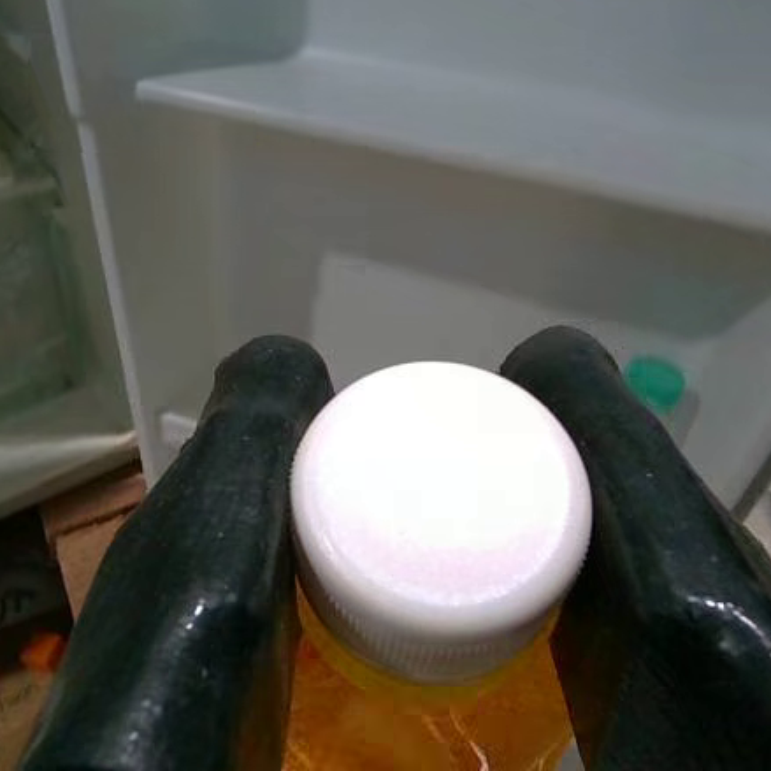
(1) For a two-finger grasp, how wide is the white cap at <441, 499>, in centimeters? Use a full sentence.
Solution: A gripper closing on the white cap at <441, 499> needs an opening of about 2.8cm.
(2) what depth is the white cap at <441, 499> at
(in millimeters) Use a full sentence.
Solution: From where the picture was taken, the white cap at <441, 499> is about 65mm away.
